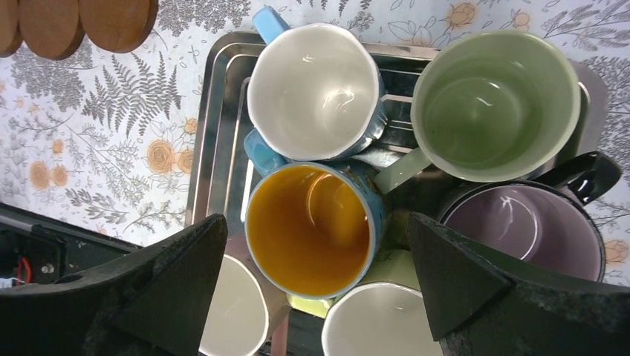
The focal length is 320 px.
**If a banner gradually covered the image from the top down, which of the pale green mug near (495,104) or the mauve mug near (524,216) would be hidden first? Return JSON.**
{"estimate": "the pale green mug"}

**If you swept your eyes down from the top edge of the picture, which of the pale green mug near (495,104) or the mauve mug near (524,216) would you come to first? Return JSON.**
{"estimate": "the pale green mug"}

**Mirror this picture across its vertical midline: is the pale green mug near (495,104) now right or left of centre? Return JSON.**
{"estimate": "left"}

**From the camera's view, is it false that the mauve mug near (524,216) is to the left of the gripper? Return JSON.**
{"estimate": "yes"}

